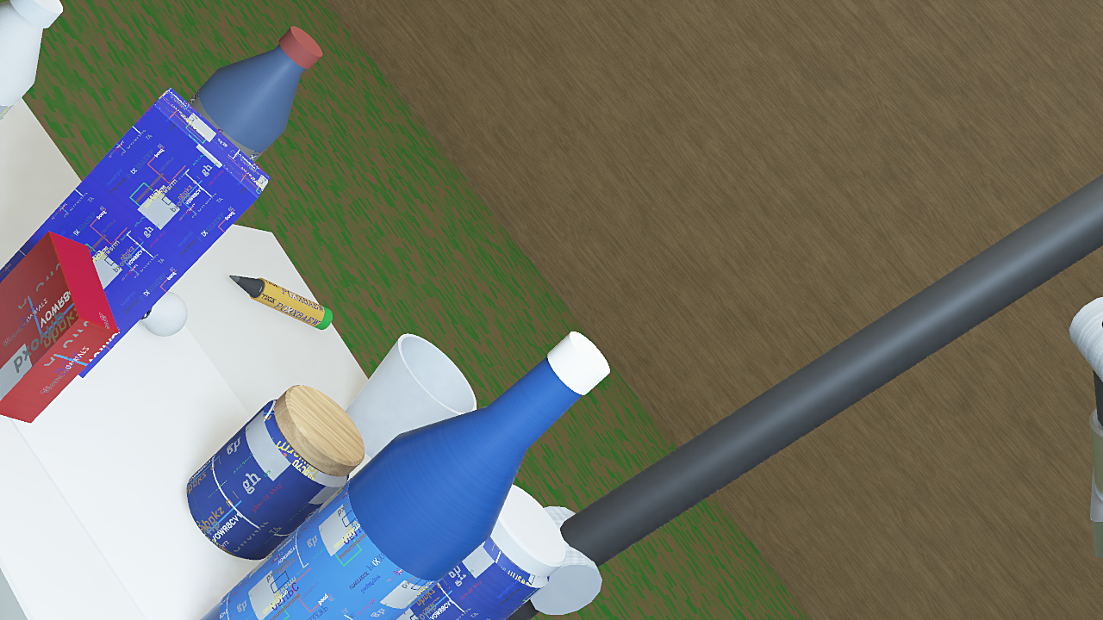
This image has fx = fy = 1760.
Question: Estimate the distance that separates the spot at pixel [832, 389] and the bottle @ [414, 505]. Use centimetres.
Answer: 36 centimeters

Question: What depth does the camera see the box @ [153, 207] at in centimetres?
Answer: 109 centimeters

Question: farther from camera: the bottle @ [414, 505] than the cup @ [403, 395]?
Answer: no

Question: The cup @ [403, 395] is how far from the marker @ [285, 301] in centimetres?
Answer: 15 centimeters

